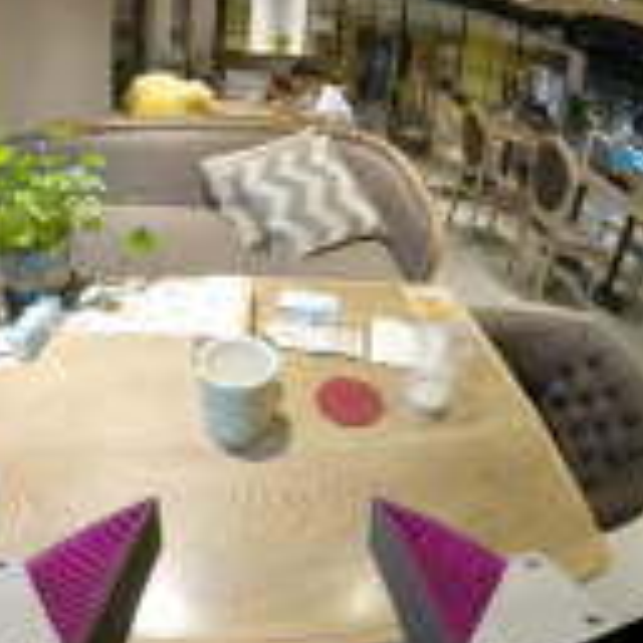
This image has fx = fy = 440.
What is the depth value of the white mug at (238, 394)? around 42.5 centimeters
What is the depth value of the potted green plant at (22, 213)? around 51.9 centimeters
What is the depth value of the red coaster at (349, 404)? around 56.1 centimeters
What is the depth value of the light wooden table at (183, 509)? around 39.8 centimeters
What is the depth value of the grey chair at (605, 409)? around 80.9 centimeters
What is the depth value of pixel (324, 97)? around 258.3 centimeters
